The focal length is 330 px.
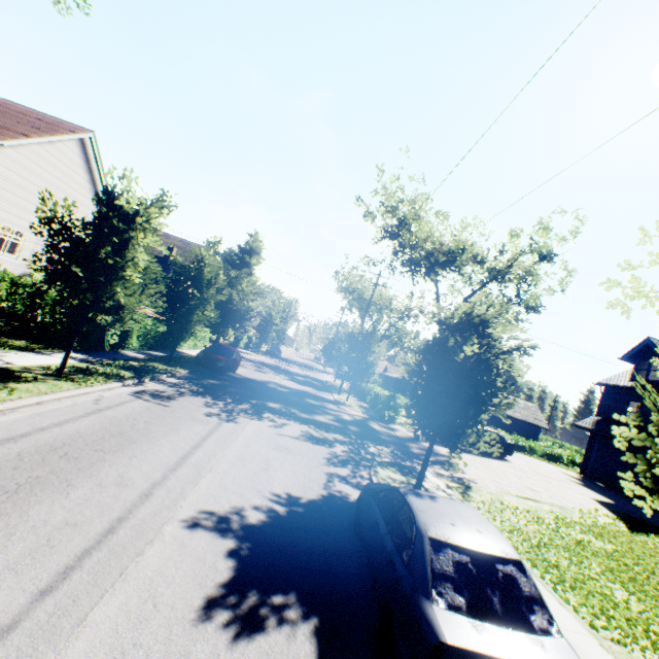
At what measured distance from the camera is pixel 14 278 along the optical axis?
14.1 meters

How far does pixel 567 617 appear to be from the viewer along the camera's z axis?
6.24 metres

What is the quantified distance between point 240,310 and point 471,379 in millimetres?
18521

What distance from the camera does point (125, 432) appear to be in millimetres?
7762

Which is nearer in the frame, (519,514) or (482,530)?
(482,530)

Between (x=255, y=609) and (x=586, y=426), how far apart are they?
27.6m

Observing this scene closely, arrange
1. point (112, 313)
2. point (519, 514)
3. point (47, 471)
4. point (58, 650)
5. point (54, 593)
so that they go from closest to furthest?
1. point (58, 650)
2. point (54, 593)
3. point (47, 471)
4. point (112, 313)
5. point (519, 514)

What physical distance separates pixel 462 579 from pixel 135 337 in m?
17.8

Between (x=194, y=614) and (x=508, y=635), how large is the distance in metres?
3.40

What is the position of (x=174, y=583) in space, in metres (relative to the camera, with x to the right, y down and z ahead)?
(-1.93, 3.16, 4.10)

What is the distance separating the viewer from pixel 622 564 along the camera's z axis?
9.57 m

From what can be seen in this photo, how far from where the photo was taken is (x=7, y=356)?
9883 millimetres

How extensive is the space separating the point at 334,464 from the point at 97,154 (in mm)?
28277

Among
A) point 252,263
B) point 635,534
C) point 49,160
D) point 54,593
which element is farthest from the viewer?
point 252,263

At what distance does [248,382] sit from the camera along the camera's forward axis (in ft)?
67.6

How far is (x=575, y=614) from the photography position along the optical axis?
21.1ft

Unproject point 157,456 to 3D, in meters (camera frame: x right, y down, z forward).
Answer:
(-3.74, 2.76, 7.15)

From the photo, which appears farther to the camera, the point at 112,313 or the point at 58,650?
the point at 112,313

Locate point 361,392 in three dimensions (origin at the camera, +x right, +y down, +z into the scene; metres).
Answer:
(3.49, 6.81, 35.44)

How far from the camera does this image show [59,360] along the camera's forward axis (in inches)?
442

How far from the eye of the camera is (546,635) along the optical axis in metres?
3.50

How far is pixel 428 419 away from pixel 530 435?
34.3m

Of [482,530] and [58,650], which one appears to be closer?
[58,650]
